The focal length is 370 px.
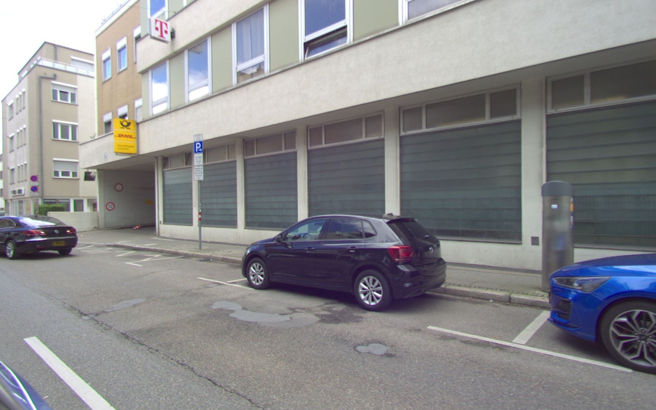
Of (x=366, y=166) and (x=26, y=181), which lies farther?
(x=26, y=181)

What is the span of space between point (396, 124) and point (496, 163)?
275 cm

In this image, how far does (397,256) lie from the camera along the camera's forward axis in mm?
5266

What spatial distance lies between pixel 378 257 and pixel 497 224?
4360 millimetres

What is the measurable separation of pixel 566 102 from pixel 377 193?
15.5 feet

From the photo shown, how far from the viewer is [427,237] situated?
5805 mm

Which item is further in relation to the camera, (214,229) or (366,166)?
(214,229)

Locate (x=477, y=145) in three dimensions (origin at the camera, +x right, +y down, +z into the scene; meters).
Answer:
(3.46, -1.35, 8.68)

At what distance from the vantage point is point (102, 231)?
24.1 m

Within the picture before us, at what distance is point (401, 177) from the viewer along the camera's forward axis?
9.93 m

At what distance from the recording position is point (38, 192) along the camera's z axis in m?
23.1

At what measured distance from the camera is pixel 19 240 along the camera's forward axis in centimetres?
1146

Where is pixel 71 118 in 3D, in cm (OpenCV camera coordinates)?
(-1948, -636, 2735)

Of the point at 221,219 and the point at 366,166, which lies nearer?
the point at 366,166

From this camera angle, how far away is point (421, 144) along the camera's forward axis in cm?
957

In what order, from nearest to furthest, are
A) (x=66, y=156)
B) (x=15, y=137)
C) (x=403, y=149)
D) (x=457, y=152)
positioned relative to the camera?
1. (x=457, y=152)
2. (x=403, y=149)
3. (x=66, y=156)
4. (x=15, y=137)

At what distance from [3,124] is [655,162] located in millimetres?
45909

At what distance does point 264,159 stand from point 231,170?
1.99 m

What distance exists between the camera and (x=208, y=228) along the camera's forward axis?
15.9m

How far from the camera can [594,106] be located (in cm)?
725

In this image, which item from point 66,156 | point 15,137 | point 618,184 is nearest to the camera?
point 618,184

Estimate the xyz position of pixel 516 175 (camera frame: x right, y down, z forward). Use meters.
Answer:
(4.08, -0.62, 8.14)

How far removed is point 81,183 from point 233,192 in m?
20.1
